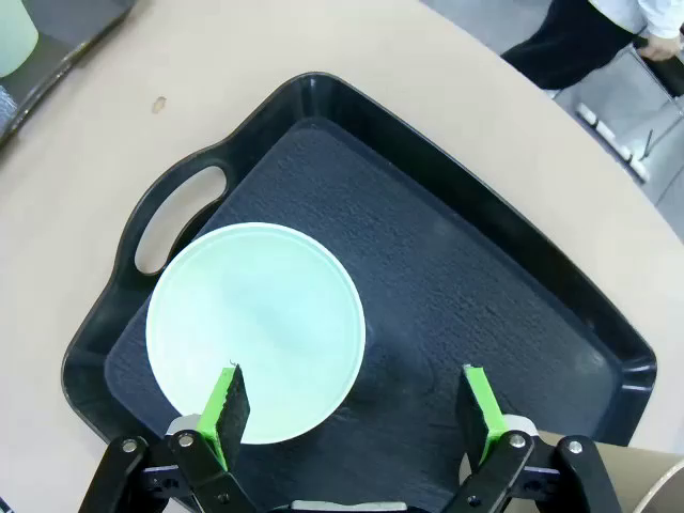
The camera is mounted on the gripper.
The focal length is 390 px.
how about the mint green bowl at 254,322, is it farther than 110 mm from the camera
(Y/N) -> Y
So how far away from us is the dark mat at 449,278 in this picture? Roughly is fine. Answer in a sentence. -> The camera depth at the dark mat at 449,278 is 263 mm.
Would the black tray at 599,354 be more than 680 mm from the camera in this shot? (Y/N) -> N
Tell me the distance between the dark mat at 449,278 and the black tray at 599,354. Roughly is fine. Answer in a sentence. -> The 3D distance between the dark mat at 449,278 and the black tray at 599,354 comes to 157 mm.
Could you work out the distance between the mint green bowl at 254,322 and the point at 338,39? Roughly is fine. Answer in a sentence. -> The point at 338,39 lies at a distance from the mint green bowl at 254,322 of about 243 mm.
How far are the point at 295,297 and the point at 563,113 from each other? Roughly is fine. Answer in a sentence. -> distance from the point at 295,297 to the point at 563,113 is roughly 308 mm
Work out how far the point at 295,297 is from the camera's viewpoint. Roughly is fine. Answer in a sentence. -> In this image, the depth of the point at 295,297 is roughly 198 mm.
